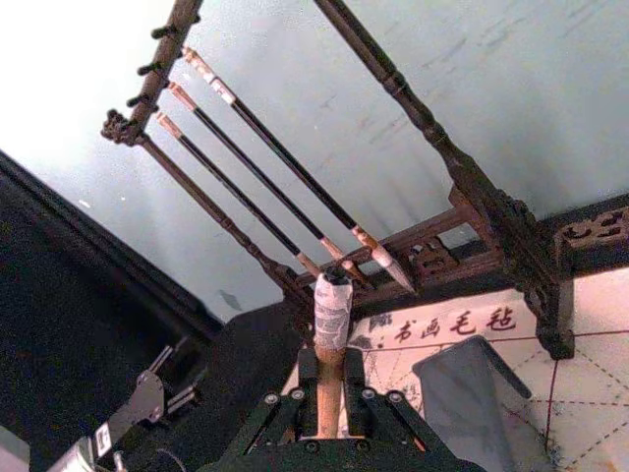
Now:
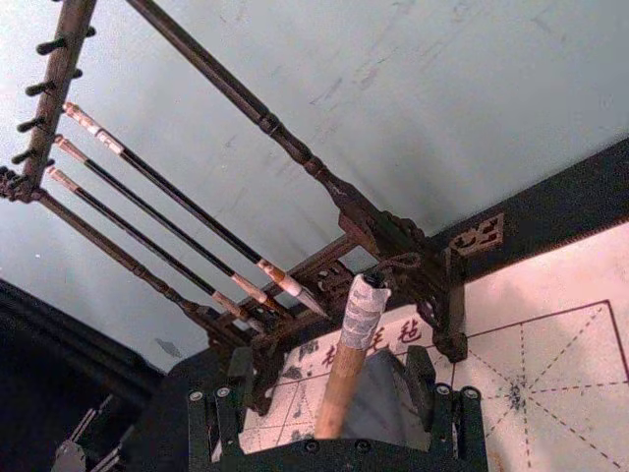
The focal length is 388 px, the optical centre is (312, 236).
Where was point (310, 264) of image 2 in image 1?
[406, 236]
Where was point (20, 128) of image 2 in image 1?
[139, 71]
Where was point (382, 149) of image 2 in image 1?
[495, 123]
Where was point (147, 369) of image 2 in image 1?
[207, 317]
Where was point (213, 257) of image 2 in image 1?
[305, 217]
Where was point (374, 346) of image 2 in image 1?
[458, 329]
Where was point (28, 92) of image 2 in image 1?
[153, 35]
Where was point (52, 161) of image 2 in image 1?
[157, 108]
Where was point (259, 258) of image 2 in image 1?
[355, 224]
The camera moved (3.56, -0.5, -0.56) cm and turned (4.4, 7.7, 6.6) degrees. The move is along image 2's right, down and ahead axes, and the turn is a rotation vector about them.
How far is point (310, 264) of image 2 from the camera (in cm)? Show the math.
Match in image 1: (406, 236)
Lens distortion: small
Corrected for the turn = (406, 236) rotated by (-4.4, -7.7, -6.6) degrees = (354, 258)
Shift in x = 354 − 310 = 44 px
Pixels from centre = 354 − 312 = 42 px
Depth = (focal length × move right − pixels from centre × move ahead) ÷ shift = (388 × 3.56 − 42 × (-0.56)) ÷ 44 = (1381.28 − (-23.52)) ÷ 44 = 1404.8 ÷ 44 = 31.9 cm
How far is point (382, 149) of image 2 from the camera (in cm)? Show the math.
Match in image 1: (495, 123)
Lens distortion: small
Corrected for the turn = (495, 123) rotated by (-4.4, -7.7, -6.6) degrees = (421, 143)
Shift in x = 421 − 382 = 39 px
Pixels from centre = 421 − 312 = 109 px
Depth = (focal length × move right − pixels from centre × move ahead) ÷ shift = (388 × 3.56 − 109 × (-0.56)) ÷ 39 = (1381.28 − (-61.04)) ÷ 39 = 1442.32 ÷ 39 = 37.0 cm
